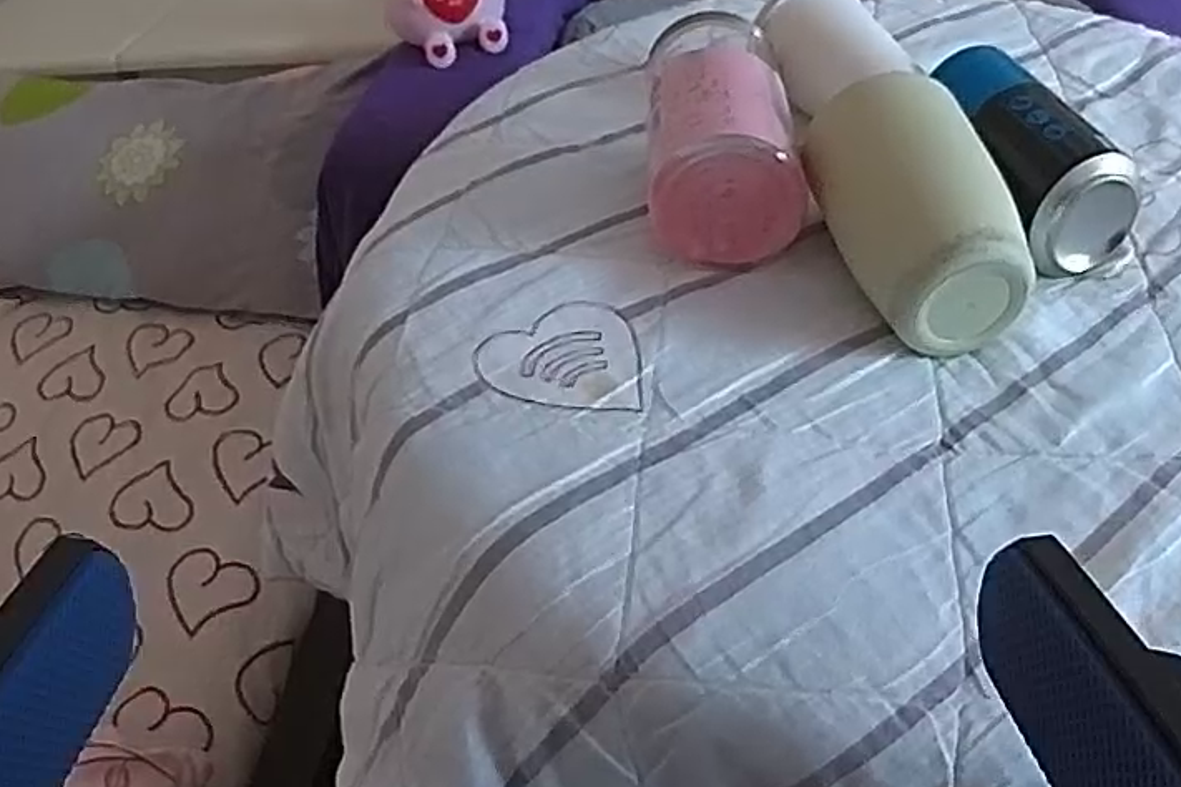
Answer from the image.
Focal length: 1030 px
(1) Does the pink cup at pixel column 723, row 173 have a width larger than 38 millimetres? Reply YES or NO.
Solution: YES.
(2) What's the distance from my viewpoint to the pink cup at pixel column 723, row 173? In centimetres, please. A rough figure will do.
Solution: 41 centimetres.
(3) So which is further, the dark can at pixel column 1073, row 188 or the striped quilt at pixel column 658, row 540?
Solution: The dark can.
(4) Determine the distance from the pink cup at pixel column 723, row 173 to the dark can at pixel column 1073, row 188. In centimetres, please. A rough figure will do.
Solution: 15 centimetres.
